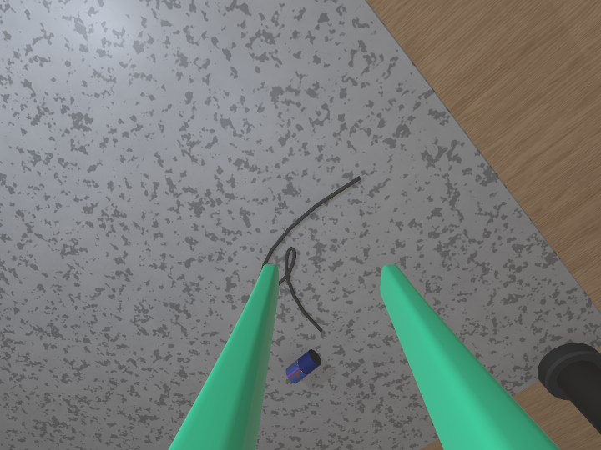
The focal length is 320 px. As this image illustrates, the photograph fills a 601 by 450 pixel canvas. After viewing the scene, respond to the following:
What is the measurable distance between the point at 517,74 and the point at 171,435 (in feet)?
4.21

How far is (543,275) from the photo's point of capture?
0.44 m

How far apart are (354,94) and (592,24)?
1.06 m

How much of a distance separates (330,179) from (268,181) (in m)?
0.08

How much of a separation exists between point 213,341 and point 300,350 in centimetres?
13.3

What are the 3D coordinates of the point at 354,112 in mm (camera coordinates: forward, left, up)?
(382, -64, 132)

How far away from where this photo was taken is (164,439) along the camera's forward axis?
0.56m

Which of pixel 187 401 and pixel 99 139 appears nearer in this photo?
pixel 99 139

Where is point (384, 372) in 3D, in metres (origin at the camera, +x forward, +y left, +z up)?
(0.500, -0.129, -0.228)

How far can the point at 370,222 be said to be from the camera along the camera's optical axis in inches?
16.69

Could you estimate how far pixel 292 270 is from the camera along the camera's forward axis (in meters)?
0.45

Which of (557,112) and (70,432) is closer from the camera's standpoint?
(70,432)

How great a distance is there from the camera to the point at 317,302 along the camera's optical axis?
464 millimetres

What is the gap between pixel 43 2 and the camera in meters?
0.36

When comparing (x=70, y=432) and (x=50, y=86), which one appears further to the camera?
(x=70, y=432)

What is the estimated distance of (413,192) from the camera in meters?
0.41

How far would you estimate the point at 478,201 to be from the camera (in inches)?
16.15
